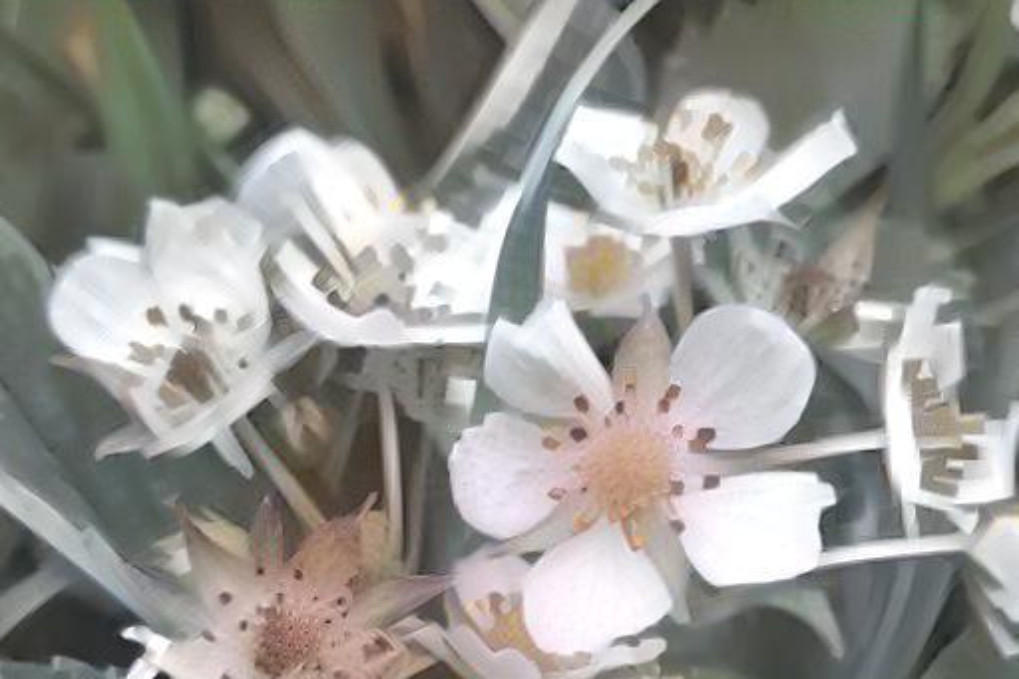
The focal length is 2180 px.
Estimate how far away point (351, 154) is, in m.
0.125
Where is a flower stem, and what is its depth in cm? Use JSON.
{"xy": [391, 476], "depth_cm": 12.4}
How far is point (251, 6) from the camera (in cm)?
12.5
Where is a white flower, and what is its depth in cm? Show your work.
Pixel: (639, 464)
Edges: (464, 516), (799, 417)
Apparent size = sqrt((799 - 464)^2 + (516 - 417)^2) = 349 px
Real size ≈ 1.9 cm
Distance from the camera = focal length * real size / apparent size = 2180 * 1.9 / 349 = 11.9 cm
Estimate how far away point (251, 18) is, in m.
0.125
